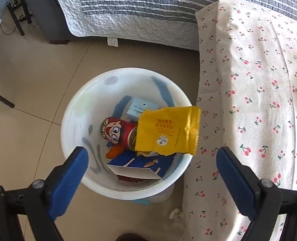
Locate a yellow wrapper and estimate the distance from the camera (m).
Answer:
(168, 130), 0.218 m

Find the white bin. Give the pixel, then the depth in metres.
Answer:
(71, 122), 0.229 metres

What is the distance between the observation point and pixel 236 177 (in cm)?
8.0

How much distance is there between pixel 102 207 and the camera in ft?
1.497

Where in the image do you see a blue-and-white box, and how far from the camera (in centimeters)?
(136, 169), 25.1 centimeters

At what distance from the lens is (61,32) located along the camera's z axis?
610 mm

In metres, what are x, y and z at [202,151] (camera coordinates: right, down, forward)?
(0.102, 0.061, 0.304)

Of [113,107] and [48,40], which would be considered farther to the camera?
[48,40]

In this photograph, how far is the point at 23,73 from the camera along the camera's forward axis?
0.674 metres

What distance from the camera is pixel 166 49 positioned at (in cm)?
63.4

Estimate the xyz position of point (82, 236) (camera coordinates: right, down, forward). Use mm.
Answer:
(-215, 387, 421)

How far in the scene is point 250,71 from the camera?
0.228 m

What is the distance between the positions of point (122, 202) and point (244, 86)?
0.441 metres

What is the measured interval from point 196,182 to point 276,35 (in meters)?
0.348

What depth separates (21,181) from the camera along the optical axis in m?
0.485

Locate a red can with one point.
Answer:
[118,132]

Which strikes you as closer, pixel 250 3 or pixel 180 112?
pixel 180 112

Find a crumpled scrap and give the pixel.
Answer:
(177, 214)

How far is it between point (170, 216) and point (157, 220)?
0.055m

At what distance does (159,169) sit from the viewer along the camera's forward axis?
24.0 centimetres

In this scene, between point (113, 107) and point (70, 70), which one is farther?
point (70, 70)

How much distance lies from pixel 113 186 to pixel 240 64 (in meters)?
0.271

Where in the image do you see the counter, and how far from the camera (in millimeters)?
(282, 68), 221 millimeters
